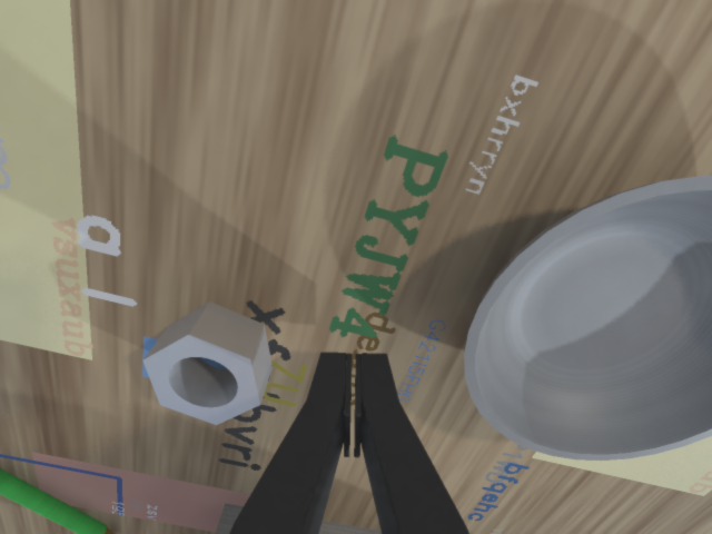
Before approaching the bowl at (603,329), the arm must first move 3.0 inches right and 0.5 inches up.
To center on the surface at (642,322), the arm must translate right.
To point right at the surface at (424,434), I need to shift 1.1 inches right and 1.7 inches down.
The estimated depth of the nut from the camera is 5.1 inches.
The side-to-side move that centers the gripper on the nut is 2.0 inches left.
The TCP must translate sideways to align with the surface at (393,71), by 0.4 inches right.
